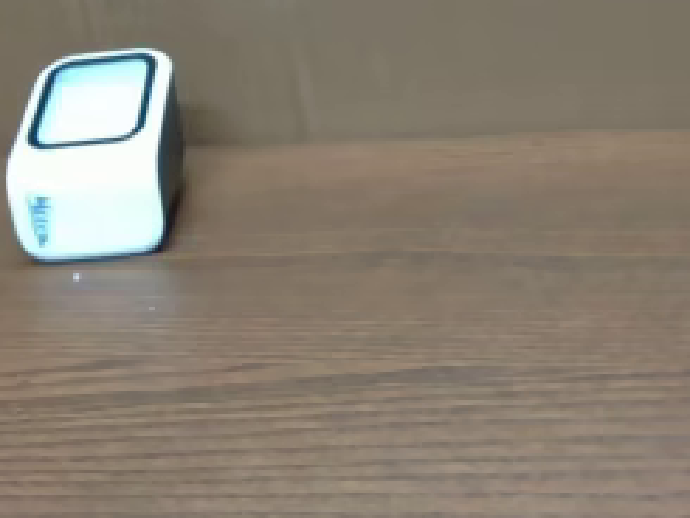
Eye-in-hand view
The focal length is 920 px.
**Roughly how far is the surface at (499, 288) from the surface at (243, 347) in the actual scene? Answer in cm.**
13.1 centimetres

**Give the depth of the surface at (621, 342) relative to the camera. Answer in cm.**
41.5 centimetres

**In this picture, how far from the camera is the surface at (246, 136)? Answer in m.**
0.664 metres

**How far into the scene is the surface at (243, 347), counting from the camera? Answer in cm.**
44.5 centimetres

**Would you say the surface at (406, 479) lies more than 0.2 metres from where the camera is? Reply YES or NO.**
YES

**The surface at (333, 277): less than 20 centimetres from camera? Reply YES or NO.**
NO

